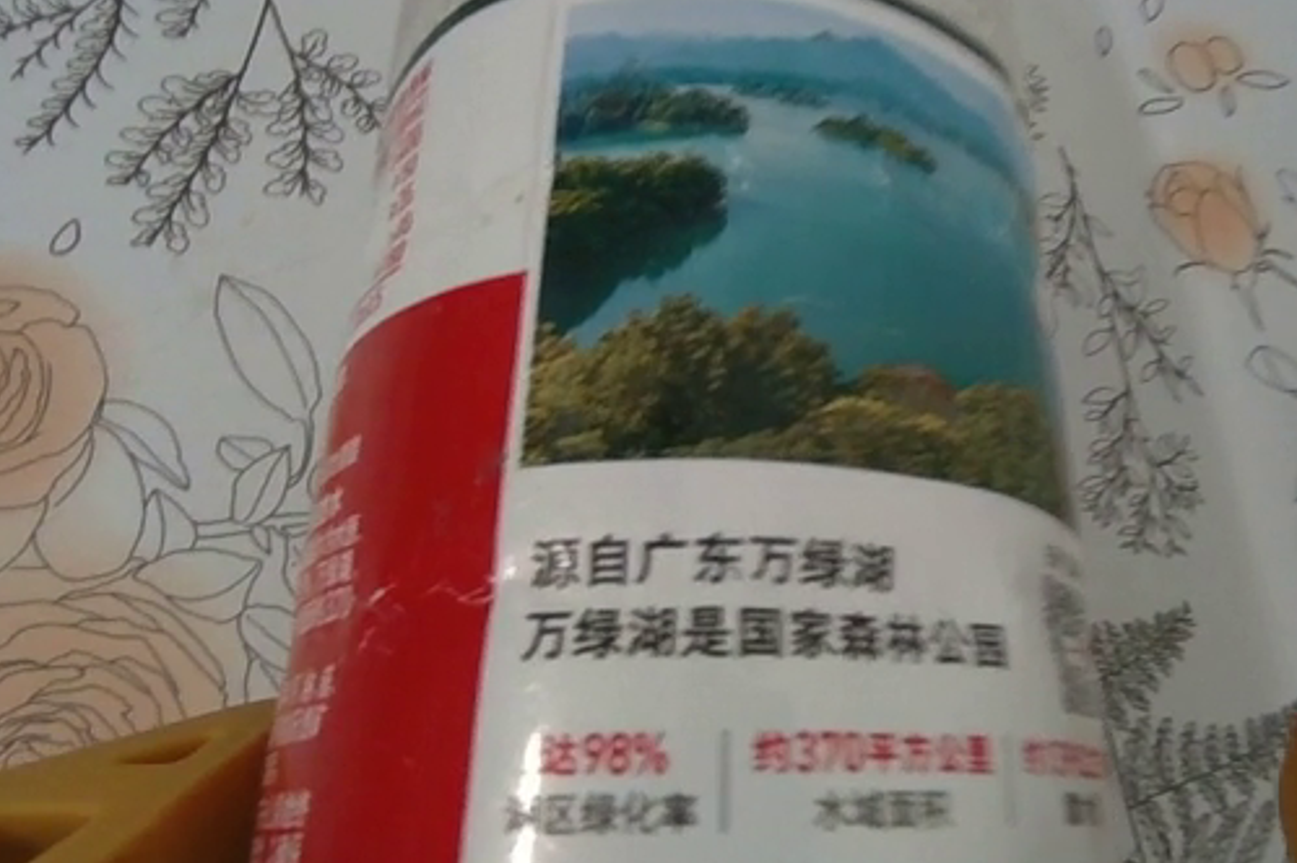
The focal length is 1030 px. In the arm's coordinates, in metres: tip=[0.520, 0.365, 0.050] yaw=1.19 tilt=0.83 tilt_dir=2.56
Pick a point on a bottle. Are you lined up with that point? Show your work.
Bottle: at (687, 692)
Spot straight below the gripper: (809, 750)
Error right in the image ~ -0.015 m
Error up in the image ~ 0.004 m
Image right, in the arm's axes = (cos(yaw), sin(yaw)) = (cos(1.19), sin(1.19)) = (0.372, 0.928)
Image up, in the arm's axes = (-sin(yaw), cos(yaw)) = (-0.928, 0.372)
Move = error right * image right + error up * image up = -0.015 * (0.372, 0.928) + 0.004 * (-0.928, 0.372) = (-0.009, -0.012) m
New position = tip + move = (0.520, 0.365) + (-0.009, -0.012) = (0.511, 0.353) m
Length of the move = sqrt((-0.009)**2 + (-0.012)**2) = 0.015 m
Lined up (within 0.02 m)? 0.015 < 0.02, so yes
